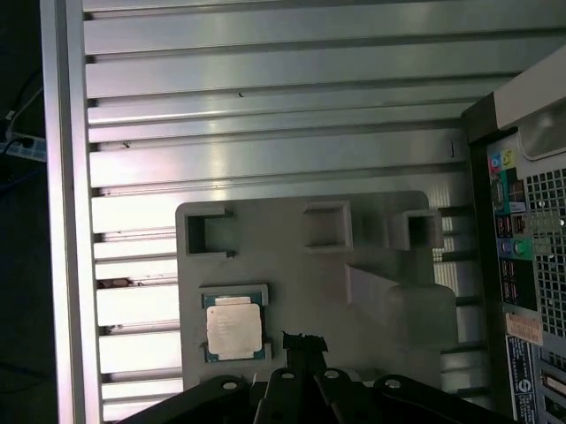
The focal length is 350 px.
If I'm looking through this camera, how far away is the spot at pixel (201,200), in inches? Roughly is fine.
Approx. 12 in
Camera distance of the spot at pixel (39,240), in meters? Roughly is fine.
Approx. 1.12 m
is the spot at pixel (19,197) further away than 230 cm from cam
No
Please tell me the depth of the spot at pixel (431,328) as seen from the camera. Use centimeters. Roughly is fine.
Approx. 16 cm
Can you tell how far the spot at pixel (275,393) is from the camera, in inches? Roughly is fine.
Approx. 4 in
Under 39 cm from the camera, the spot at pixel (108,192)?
Yes
